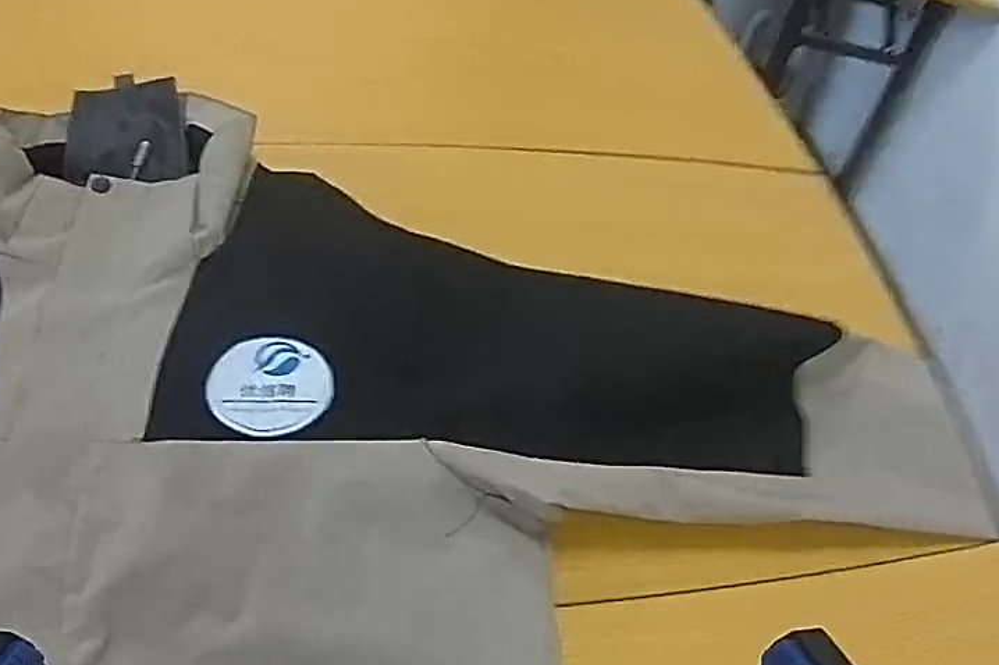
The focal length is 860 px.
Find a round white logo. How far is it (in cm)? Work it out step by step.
Location: (272, 388)
Edge pixels: (203, 388), (334, 388)
Size in the image = 334 − 203 = 131 px
Real size ≈ 8.4 cm
Distance = focal length × real size / size in the image = 860 × 8.4 / 131 = 55.1 cm
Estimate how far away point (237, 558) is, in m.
0.471
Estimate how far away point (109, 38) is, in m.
0.791
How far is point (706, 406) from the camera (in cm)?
57.3
